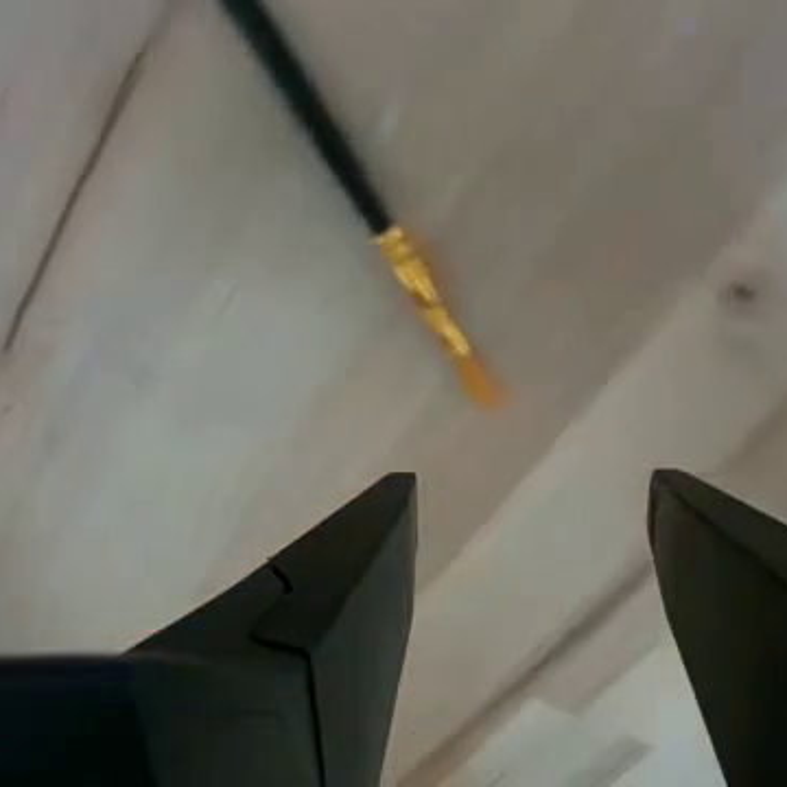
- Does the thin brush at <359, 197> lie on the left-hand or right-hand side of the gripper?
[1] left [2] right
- [1]
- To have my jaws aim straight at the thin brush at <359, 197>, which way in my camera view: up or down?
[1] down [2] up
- [2]
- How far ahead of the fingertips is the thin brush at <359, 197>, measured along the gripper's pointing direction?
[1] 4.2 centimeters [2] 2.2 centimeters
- [2]
